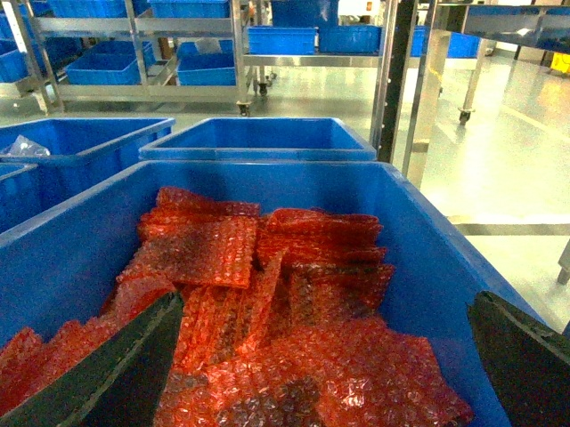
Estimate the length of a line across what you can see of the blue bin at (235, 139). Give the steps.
Actual span ≈ 34.9 cm
Edges: (160, 139), (362, 139)
Span in the image = 362 − 160 = 202 px
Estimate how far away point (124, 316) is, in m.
0.287
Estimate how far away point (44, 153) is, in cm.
77.7
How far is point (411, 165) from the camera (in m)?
0.776
